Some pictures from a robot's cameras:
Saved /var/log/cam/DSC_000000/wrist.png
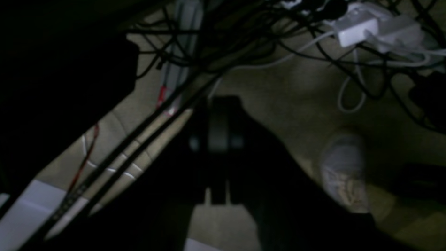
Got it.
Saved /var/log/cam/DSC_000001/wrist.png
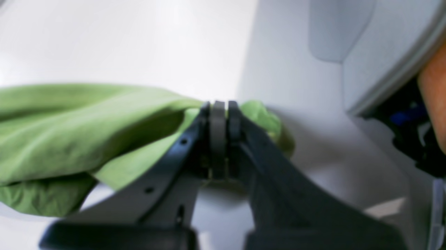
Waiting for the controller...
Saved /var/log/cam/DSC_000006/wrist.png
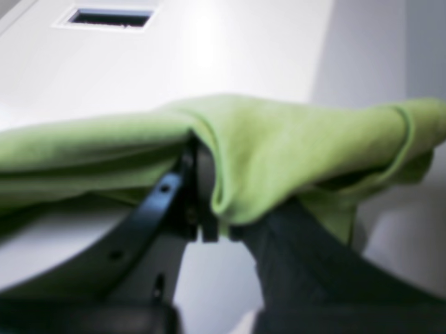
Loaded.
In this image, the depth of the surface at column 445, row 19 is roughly 15.5 inches.
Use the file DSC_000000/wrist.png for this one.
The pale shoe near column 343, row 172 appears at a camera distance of 30.2 inches.
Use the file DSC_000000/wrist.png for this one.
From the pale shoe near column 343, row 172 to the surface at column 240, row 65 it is 17.5 inches.
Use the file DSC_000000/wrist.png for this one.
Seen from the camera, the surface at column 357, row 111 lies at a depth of 30.5 inches.
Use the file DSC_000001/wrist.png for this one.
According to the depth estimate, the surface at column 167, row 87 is 12.6 inches from the camera.
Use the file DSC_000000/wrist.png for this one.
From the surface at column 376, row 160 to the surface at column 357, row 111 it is 7.8 inches.
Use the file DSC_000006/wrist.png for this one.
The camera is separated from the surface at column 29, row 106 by 16.3 inches.
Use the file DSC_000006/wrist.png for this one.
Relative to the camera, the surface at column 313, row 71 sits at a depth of 14.6 inches.
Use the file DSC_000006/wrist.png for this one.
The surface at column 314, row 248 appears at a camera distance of 2.4 inches.
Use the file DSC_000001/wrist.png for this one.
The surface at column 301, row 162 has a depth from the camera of 10.5 inches.
